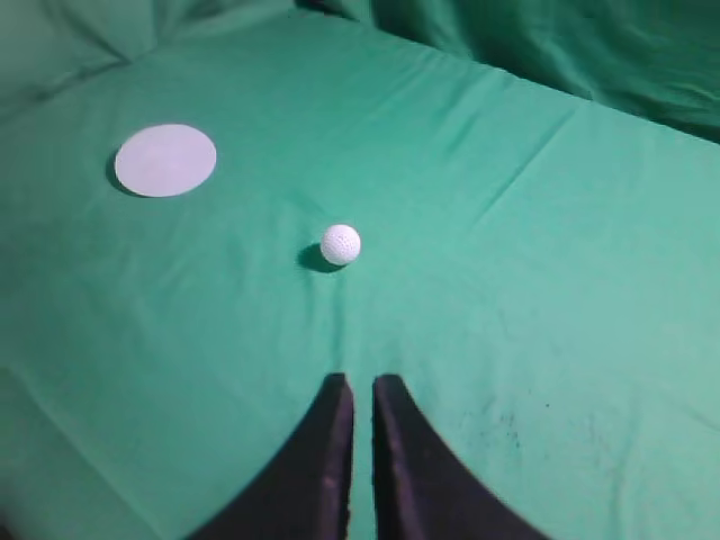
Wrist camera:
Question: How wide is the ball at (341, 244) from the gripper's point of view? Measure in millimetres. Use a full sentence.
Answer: The width across the ball at (341, 244) works out to 38 mm.

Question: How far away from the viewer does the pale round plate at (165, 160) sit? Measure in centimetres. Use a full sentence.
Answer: The pale round plate at (165, 160) is at a depth of 66.1 cm.

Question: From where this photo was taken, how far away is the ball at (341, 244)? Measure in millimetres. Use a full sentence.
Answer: The ball at (341, 244) lies at roughly 522 mm from the camera.

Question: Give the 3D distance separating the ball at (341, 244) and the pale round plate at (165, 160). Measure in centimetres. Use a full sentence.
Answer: The actual distance between the ball at (341, 244) and the pale round plate at (165, 160) is close to 27.5 cm.

